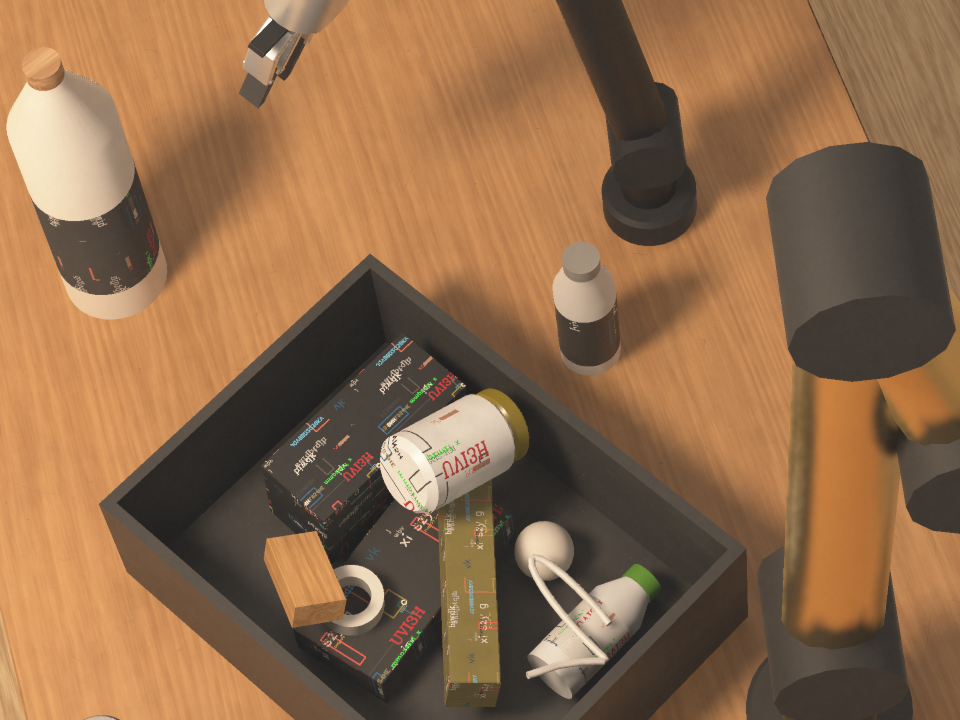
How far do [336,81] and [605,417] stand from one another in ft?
1.365

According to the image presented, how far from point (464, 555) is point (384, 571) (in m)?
0.079

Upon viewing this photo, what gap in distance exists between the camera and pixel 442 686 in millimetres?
2430

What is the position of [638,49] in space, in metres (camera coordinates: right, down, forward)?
(0.124, -0.243, 2.430)

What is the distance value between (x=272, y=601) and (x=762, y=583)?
434mm

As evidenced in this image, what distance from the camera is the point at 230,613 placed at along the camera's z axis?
2347mm

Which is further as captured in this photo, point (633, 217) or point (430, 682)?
point (633, 217)

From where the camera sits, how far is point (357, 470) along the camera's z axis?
2430 mm

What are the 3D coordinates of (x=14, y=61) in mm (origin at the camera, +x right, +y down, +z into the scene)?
(-415, -266, 2771)

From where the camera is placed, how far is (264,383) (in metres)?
2.470

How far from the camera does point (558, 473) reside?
8.213 ft

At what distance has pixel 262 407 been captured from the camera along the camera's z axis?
8.177 ft

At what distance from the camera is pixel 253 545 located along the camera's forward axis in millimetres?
2506

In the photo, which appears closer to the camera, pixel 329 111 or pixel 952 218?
pixel 329 111

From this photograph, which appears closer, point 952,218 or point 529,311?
point 529,311

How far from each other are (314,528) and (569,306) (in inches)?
10.56

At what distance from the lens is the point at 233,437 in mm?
2485
